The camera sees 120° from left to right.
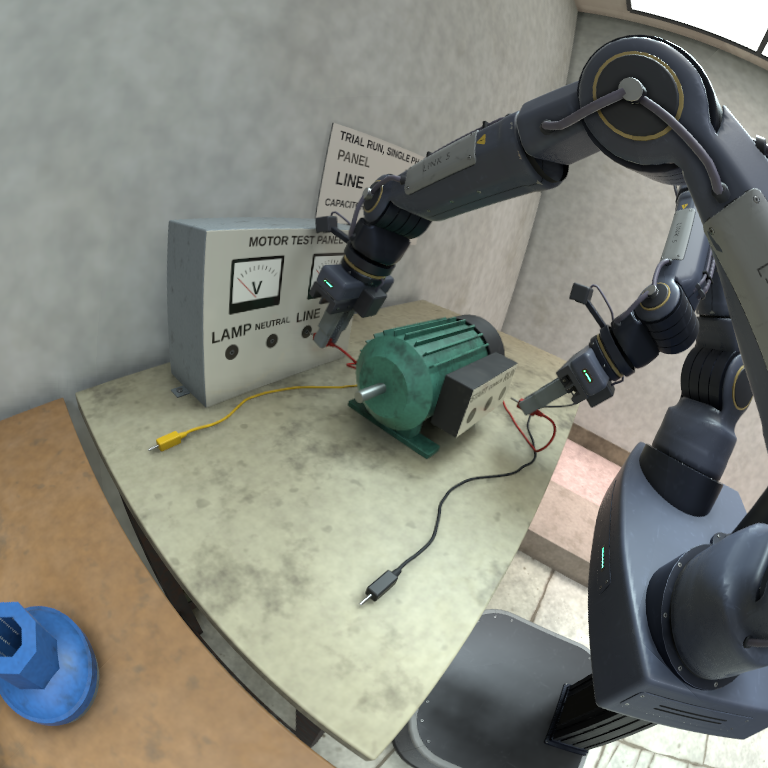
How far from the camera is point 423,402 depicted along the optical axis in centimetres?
42.8

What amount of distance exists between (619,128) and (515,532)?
397 millimetres

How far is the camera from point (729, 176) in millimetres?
107

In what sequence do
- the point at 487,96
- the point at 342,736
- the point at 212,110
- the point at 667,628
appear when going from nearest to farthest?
the point at 342,736 < the point at 667,628 < the point at 212,110 < the point at 487,96

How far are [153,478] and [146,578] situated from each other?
4.97 inches

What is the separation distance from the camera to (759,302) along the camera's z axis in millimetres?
117

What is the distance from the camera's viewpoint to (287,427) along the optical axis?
471 millimetres

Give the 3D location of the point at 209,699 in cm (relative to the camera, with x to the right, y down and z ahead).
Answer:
(-12.4, 22.4, 17.0)

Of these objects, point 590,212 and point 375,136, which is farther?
point 590,212

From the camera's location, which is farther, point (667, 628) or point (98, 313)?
point (98, 313)

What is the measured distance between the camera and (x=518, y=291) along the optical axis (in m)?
2.15

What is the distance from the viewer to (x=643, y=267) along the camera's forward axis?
1.64 m

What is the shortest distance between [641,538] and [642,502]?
7.7 cm

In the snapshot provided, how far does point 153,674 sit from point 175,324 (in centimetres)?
43.1

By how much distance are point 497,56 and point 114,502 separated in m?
1.70

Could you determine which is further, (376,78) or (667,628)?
(376,78)

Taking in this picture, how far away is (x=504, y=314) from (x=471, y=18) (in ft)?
5.68

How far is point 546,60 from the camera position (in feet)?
3.84

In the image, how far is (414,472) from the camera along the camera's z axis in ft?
1.46

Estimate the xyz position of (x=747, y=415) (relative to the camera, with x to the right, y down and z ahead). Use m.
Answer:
(2.175, 0.189, 1.417)

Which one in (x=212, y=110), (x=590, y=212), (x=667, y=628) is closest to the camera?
(x=667, y=628)

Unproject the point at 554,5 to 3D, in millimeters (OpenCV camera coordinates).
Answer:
(854, -1896, 975)

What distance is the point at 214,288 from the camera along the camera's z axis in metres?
0.40
